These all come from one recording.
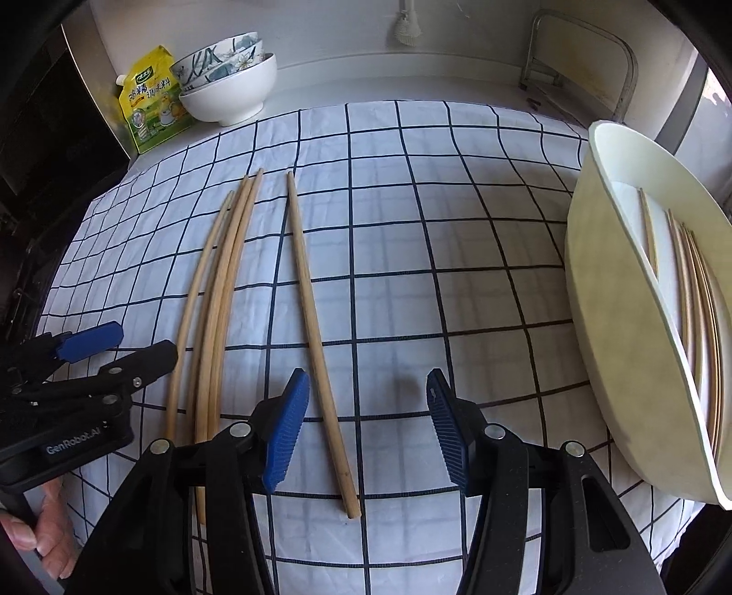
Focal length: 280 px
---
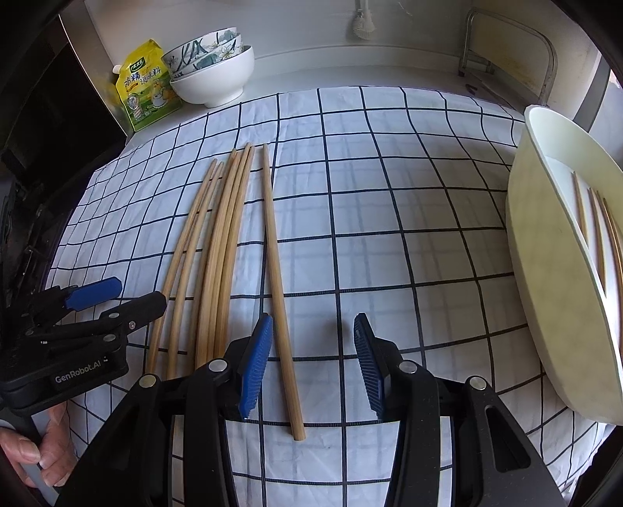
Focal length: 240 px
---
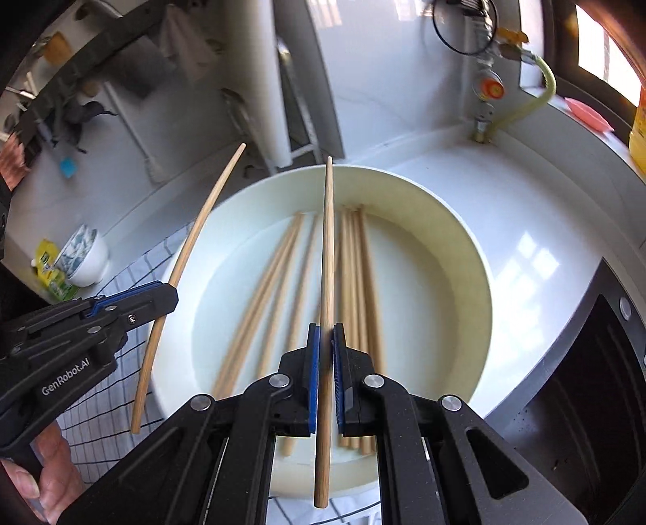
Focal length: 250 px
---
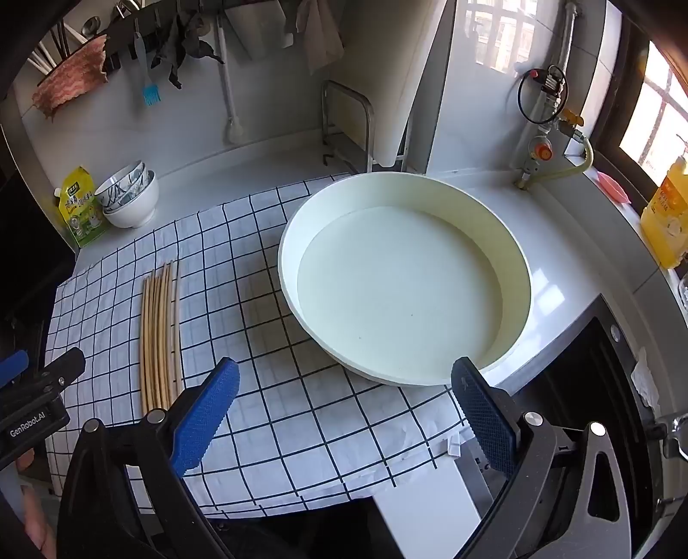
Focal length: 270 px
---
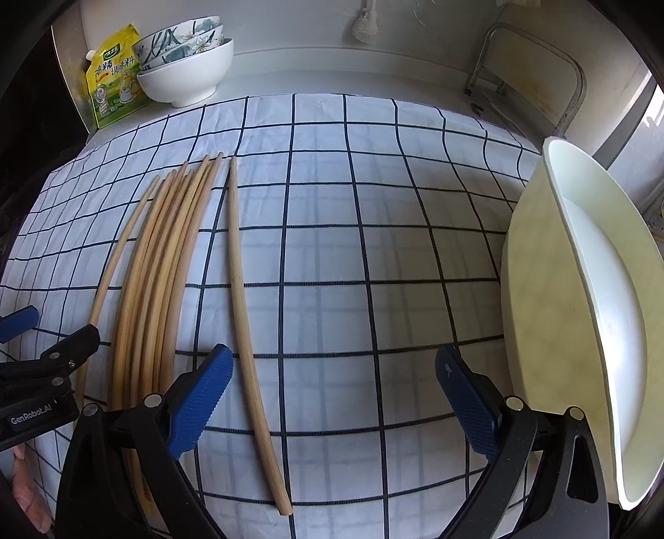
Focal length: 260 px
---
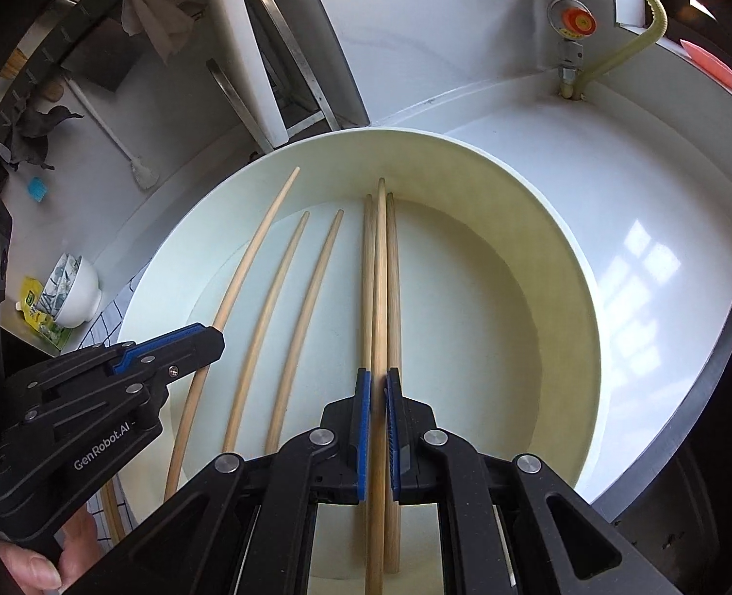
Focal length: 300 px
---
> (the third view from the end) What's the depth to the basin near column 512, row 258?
0.289 meters
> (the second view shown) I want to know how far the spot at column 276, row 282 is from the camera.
0.149 meters
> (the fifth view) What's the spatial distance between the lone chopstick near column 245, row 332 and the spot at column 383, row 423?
0.083 meters
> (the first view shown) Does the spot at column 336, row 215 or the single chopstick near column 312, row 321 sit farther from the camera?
The spot at column 336, row 215
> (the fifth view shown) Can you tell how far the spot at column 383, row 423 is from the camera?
0.110 meters
